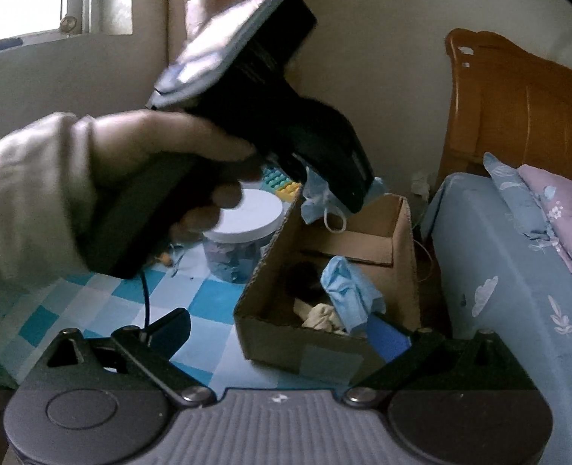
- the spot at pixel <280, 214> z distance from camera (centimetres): 30
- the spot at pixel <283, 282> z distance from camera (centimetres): 30
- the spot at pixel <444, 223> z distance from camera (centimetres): 94
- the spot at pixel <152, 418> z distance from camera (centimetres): 4
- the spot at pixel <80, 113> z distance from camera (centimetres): 40
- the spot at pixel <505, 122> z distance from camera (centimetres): 80
